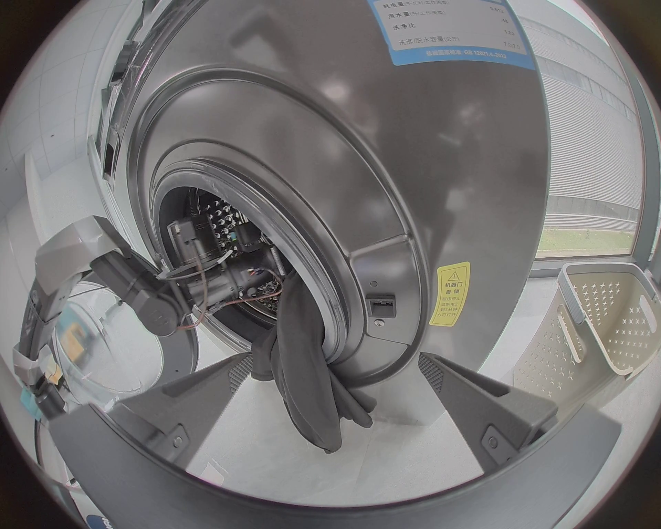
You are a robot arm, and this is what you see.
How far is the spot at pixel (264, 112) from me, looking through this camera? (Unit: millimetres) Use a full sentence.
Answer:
Along the camera's viewing axis, the spot at pixel (264, 112) is 77 millimetres out.
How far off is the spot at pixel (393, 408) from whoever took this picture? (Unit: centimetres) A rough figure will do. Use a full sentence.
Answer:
The estimated depth of the spot at pixel (393, 408) from the camera is 27 centimetres.
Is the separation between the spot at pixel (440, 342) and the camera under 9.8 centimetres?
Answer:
Nope
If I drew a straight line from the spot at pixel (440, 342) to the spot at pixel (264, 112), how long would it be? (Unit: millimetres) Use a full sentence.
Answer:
The vector from the spot at pixel (440, 342) to the spot at pixel (264, 112) has a length of 203 millimetres.
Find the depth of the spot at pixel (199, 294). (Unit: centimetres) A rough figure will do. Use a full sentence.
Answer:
From where the picture was taken, the spot at pixel (199, 294) is about 19 centimetres away.
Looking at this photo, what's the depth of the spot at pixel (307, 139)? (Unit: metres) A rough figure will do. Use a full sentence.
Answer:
From the lens, the spot at pixel (307, 139) is about 0.08 metres away.
